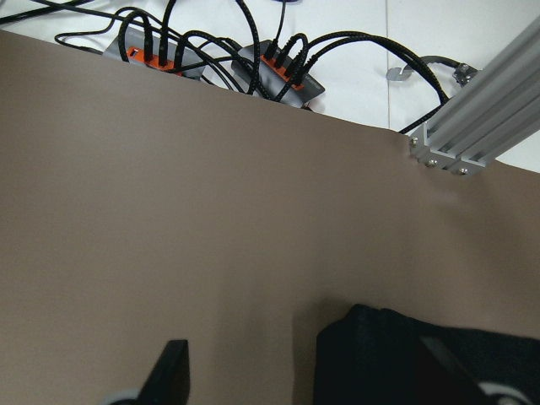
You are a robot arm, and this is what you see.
What is the direct line distance between the point at (14, 285) and the point at (103, 274) (cm)? A rough figure will do. Say it as you would aloud.
Answer:
five centimetres
Could you estimate how far the point at (103, 274) is from the camera (cm)? A rough figure will do. Say it as you would aloud.
Answer:
twenty-six centimetres
How far is the point at (118, 145) to the point at (369, 318) (cm)? A rough figure will do. Say it as you would aloud.
Answer:
twenty-four centimetres
What's the depth to the point at (48, 181) (cm)? A rough figure will do. Say it as you would aloud.
Answer:
twenty-eight centimetres
In terms of distance to the camera, which is greater: the point at (14, 285) or the point at (131, 191)?
Answer:
the point at (131, 191)
